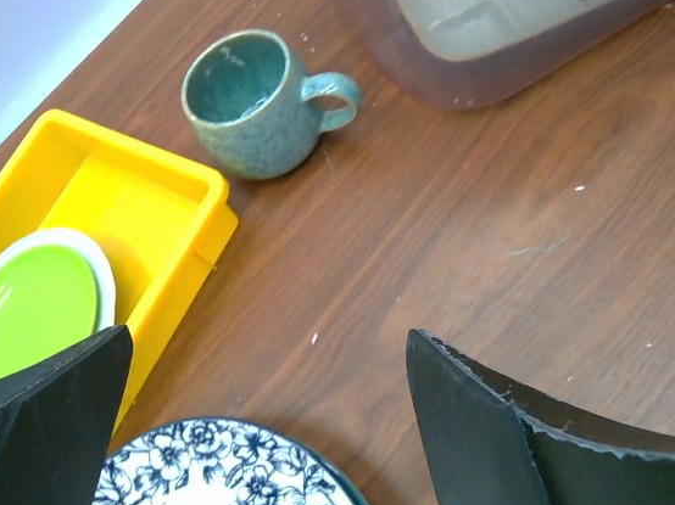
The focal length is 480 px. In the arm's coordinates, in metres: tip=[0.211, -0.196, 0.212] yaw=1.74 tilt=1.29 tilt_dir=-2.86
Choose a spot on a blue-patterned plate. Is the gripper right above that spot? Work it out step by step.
Blue-patterned plate: at (224, 488)
Spot straight below the gripper: (385, 409)
Error right in the image ≈ -0.096 m
Error up in the image ≈ -0.047 m
Image right, in the arm's axes = (cos(yaw), sin(yaw)) = (cos(1.74), sin(1.74)) = (-0.168, 0.986)
Image up, in the arm's axes = (-sin(yaw), cos(yaw)) = (-0.986, -0.168)
Move = error right × image right + error up × image up = -0.096 × (-0.168, 0.986) + (-0.047) × (-0.986, -0.168) = (0.062, -0.087) m
Goal = tip + move = (0.211, -0.196) + (0.062, -0.087) = (0.273, -0.283) m
Distance to move = √(0.062² + (-0.087)²) = 0.107 m
Lined up (within 0.02 m)? 0.107 ≥ 0.02, so no
